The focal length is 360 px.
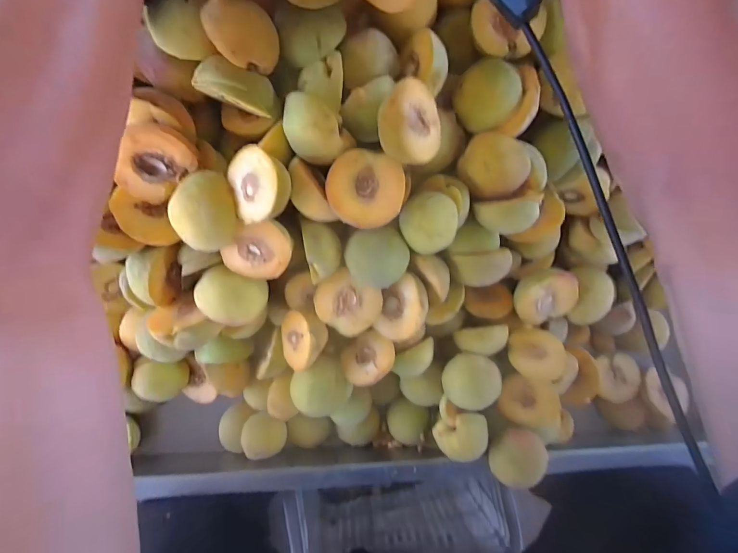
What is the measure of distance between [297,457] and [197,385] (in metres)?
0.140

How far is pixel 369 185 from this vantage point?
0.289m

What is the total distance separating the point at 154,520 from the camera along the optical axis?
35.7 centimetres

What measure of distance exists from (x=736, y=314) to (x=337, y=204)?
23.6cm

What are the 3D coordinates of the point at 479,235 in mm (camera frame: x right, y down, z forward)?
(99, -36, 327)

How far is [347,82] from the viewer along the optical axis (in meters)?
0.297

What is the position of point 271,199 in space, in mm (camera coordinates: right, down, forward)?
(-72, -57, 271)

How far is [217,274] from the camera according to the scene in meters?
0.325

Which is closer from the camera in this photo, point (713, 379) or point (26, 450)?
point (26, 450)

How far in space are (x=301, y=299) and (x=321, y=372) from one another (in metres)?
0.076

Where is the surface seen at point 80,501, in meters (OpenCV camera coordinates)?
(-0.100, 0.078, 0.126)

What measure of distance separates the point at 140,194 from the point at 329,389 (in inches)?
9.48

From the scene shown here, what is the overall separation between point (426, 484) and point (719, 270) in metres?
0.788

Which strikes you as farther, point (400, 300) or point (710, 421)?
point (400, 300)

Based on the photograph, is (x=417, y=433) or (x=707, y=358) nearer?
(x=707, y=358)

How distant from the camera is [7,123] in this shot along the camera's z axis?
144 millimetres

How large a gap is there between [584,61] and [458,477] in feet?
2.695

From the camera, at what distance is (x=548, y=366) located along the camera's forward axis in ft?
1.205

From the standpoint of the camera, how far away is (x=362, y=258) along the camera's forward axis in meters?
0.315

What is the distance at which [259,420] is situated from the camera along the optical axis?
40.2 centimetres

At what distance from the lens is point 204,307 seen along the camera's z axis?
0.323 m

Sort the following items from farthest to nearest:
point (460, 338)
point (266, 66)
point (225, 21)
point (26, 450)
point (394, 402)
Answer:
point (394, 402) → point (460, 338) → point (266, 66) → point (225, 21) → point (26, 450)

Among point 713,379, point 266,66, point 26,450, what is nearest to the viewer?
point 26,450
